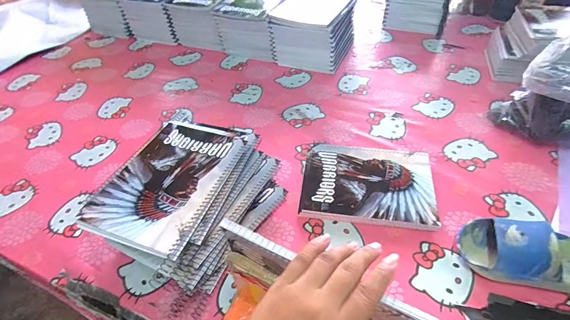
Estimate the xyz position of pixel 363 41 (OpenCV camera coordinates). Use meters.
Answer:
(0.218, -0.330, 0.855)

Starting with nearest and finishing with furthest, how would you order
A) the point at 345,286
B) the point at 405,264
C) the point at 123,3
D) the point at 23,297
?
the point at 345,286, the point at 405,264, the point at 123,3, the point at 23,297

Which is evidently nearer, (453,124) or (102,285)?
(102,285)

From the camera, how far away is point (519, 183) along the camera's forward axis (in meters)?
0.50

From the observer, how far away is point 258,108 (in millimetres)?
677

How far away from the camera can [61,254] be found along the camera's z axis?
455 mm

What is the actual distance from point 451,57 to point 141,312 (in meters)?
0.86

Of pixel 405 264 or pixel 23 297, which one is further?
pixel 23 297

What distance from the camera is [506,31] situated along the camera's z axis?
2.372ft

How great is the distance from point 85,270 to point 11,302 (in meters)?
1.34

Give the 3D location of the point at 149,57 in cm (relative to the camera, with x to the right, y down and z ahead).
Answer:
(-38.1, -28.9, 86.1)

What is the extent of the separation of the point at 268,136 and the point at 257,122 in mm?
57

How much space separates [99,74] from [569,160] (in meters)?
1.04

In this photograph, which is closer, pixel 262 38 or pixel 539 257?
pixel 539 257

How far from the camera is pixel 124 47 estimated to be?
0.92 meters

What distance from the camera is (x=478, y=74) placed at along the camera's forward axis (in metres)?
0.72

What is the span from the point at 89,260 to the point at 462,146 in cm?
64.3

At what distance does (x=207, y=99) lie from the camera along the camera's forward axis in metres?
0.71

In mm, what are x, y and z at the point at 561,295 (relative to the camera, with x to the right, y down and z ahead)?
(344, 169, 381)

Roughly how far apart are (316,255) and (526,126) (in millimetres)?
522

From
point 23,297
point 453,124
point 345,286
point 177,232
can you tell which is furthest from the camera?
point 23,297

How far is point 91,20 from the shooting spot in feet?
3.13

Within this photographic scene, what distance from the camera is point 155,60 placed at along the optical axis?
84.6 centimetres
